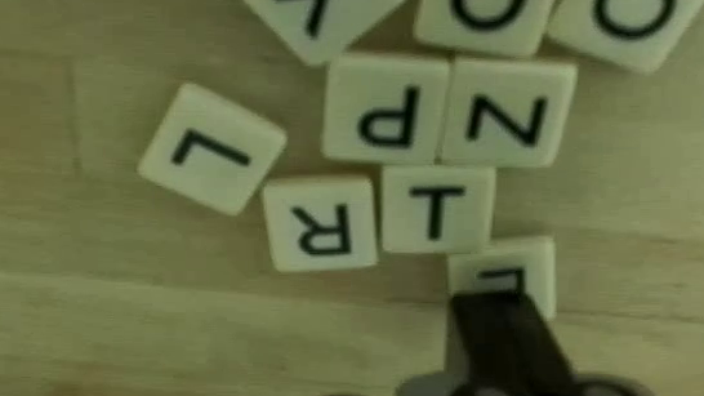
<question>How far does the camera sit from the spot at pixel (547, 290)?
(A) 25.1 inches (B) 13.1 inches (C) 47.9 inches (D) 6.9 inches</question>
<answer>(D) 6.9 inches</answer>
<question>If you measured straight from the spot at pixel (185, 256) to the spot at pixel (22, 370) with a ruler, what would you get?
(A) 3.0 inches (B) 1.9 inches</question>
<answer>(B) 1.9 inches</answer>
<question>How far away does the spot at pixel (185, 256) sit from the point where this was shot?
(A) 4.1 inches (B) 6.8 inches</question>
<answer>(B) 6.8 inches</answer>
<question>how far the spot at pixel (547, 290) from the spot at pixel (436, 142)
(A) 3.3 inches (B) 0.8 inches (C) 6.5 inches (D) 1.6 inches</question>
<answer>(D) 1.6 inches</answer>
<question>Say which is nearer to the lens: the spot at pixel (22, 370) or the spot at pixel (436, 142).
(A) the spot at pixel (22, 370) (B) the spot at pixel (436, 142)</question>
<answer>(B) the spot at pixel (436, 142)</answer>
<question>Depth to the spot at pixel (665, 160), please.
(A) 8.8 inches (B) 6.3 inches</question>
<answer>(B) 6.3 inches</answer>
<question>What's the camera depth reading for the spot at pixel (80, 247)?
(A) 10.2 inches (B) 6.7 inches</question>
<answer>(B) 6.7 inches</answer>
